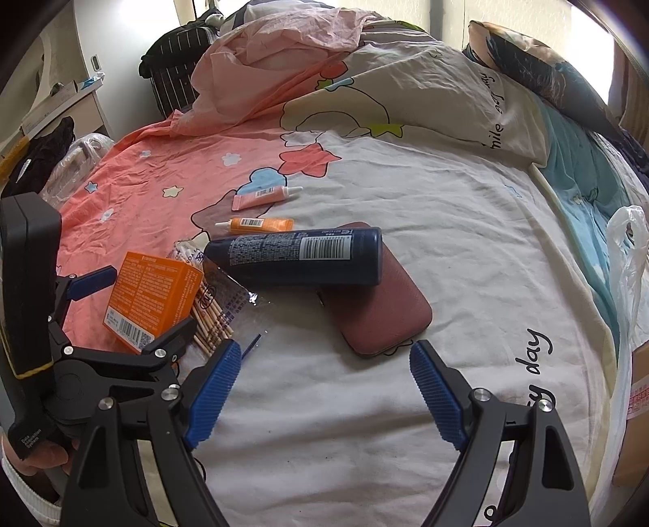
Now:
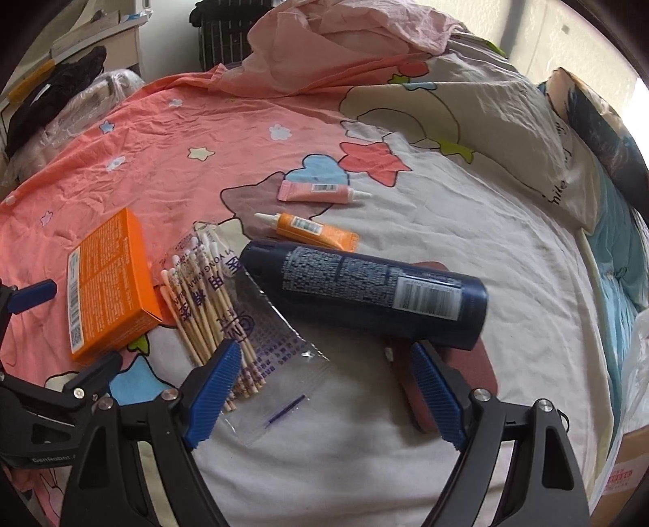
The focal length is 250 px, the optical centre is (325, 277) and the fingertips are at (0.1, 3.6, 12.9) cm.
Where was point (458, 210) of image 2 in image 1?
[385, 178]
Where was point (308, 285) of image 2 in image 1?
[245, 258]
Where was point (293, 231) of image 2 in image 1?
[242, 228]
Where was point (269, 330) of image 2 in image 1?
[226, 291]
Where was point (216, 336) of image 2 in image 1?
[195, 306]
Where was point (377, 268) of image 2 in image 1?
[288, 236]
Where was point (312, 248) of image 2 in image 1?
[250, 234]
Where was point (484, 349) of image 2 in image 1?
[411, 281]
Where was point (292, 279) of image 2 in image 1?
[235, 256]
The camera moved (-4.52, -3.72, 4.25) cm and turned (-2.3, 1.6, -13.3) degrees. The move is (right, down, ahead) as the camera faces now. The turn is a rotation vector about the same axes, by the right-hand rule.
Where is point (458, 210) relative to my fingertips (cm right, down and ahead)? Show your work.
In image 1: (385, 178)
Lens distortion: too large to triangulate
Depth ≈ 21.2 cm
Right of the camera ≈ 12.9 cm
Down from the camera ≈ -6.6 cm
From the fingertips = (right, down, depth) − fingertips = (12.9, -6.6, 21.2) − (0.1, 3.6, 12.9) = (12.8, -10.2, 8.3) cm
Between the fingers? no
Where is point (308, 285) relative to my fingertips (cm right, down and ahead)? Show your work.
In image 1: (245, 258)
Lens distortion: small
Corrected for the turn = (245, 258) rotated by (2.3, -1.6, 13.3) degrees = (245, 229)
Disparity in x = 245 − 308 = -63 px
Pixels from centre = 245 − 325 = -80 px
Depth = (focal length × move right − pixels from centre × move ahead) ÷ disparity = (250 × (-4.52) − (-80) × 4.25) ÷ (-63) = (-1130 − (-340)) ÷ (-63) = -790 ÷ (-63) = 12.5 cm
Right of the camera = (x − centre x) × depth ÷ focal length = (308 − 325) × 12.5 ÷ 250 = -0.8 cm
Down from the camera = (y − centre y) × depth ÷ focal length = (285 − 277) × 12.5 ÷ 250 = 0.4 cm
From the fingertips = (right, down, depth) − fingertips = (-0.8, 0.4, 12.5) − (0.1, 3.6, 12.9) = (-0.9, -3.2, -0.4) cm
Between the fingers? no
